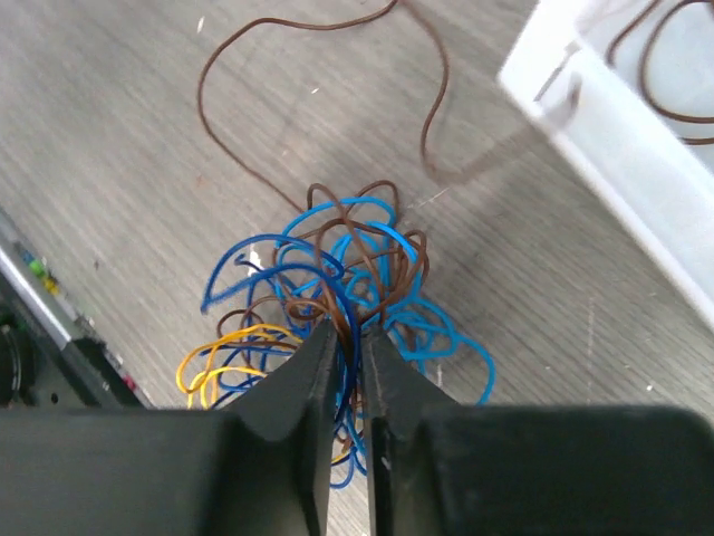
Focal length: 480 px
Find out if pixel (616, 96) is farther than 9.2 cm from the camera yes
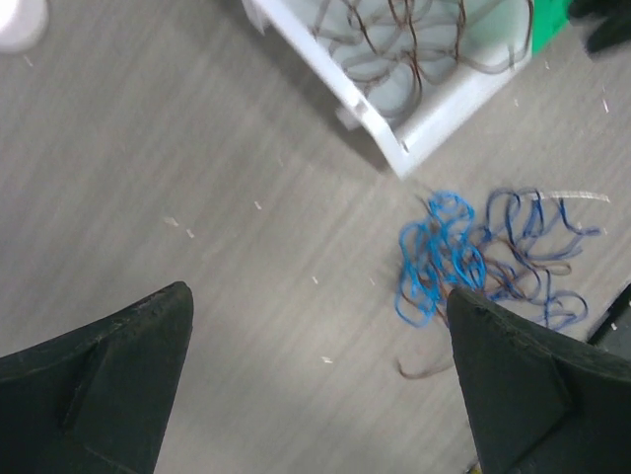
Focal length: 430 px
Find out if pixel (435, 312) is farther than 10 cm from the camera yes
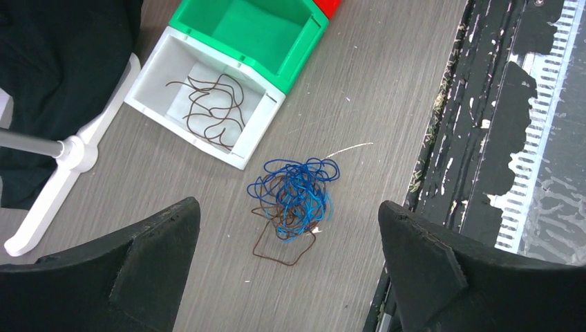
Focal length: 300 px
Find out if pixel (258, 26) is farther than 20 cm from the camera yes
